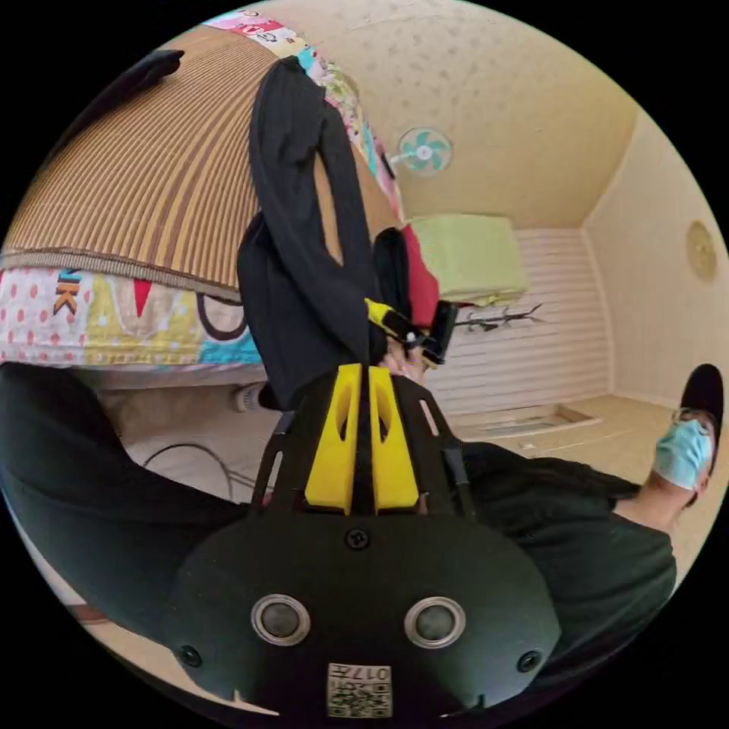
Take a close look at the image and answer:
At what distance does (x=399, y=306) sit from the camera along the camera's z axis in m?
0.71
